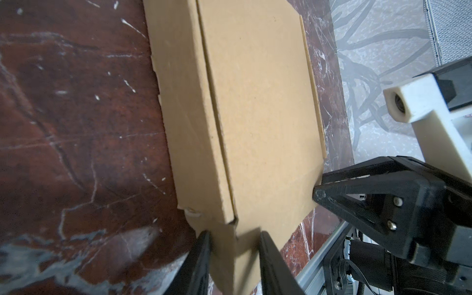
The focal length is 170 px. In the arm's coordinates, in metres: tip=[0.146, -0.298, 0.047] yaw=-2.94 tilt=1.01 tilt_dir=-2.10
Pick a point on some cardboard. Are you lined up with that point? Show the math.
Cardboard: at (255, 102)
Going straight down, the gripper lands at: (235, 240)
Offset right in the picture: about 0.006 m
Offset up in the picture: about 0.078 m
Picture right, in the arm's axes = (cos(yaw), sin(yaw)) = (cos(-2.94), sin(-2.94)) = (-0.980, -0.200)
Picture up, in the arm's axes = (-sin(yaw), cos(yaw)) = (0.200, -0.980)
Move = offset right * picture right + offset up * picture up = 0.006 * (-0.980, -0.200) + 0.078 * (0.200, -0.980) = (0.010, -0.078) m
New position = tip + move = (0.146, -0.298) + (0.010, -0.078) = (0.156, -0.376) m
Distance to move = sqrt(0.010^2 + (-0.078)^2) = 0.079 m
Lined up (within 0.02 m)? 0.079 >= 0.02, so no
